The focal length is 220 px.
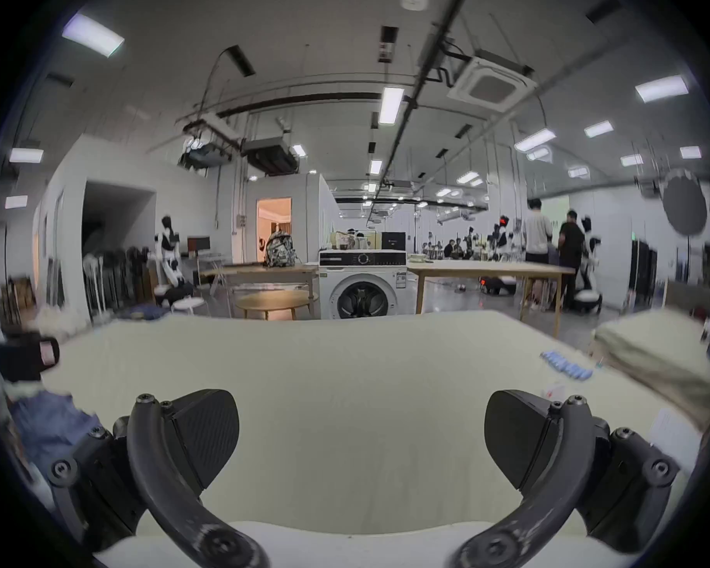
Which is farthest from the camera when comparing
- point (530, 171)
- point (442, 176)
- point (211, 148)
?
point (442, 176)

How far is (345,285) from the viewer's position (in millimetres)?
1449

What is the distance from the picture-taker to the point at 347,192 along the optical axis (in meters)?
8.631

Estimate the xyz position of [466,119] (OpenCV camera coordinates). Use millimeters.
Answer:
(3559, -5298, 5165)

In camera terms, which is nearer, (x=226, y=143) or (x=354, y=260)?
(x=354, y=260)

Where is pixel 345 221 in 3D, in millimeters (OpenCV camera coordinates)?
(-390, -2493, 8491)

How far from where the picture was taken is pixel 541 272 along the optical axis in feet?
4.602

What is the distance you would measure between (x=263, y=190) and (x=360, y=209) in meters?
3.824

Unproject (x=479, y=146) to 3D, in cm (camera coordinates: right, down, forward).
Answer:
(422.7, -471.7, 579.0)

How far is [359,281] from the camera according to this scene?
144.2 cm

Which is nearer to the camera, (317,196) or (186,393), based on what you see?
(186,393)

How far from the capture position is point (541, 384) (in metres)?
0.369

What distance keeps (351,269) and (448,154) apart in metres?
9.528

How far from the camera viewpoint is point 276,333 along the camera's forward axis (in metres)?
0.800

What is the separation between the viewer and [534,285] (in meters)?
2.862

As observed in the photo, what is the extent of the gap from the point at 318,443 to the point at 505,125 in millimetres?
8308

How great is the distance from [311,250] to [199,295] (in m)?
3.325

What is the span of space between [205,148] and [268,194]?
2424 mm

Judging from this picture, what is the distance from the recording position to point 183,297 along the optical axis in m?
2.981

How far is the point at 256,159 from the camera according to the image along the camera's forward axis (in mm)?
4699

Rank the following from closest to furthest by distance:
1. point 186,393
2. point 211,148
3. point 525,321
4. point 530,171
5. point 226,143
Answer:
1. point 186,393
2. point 525,321
3. point 211,148
4. point 226,143
5. point 530,171

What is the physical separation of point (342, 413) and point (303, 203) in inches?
253.48

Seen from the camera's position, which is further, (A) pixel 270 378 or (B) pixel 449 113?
(B) pixel 449 113
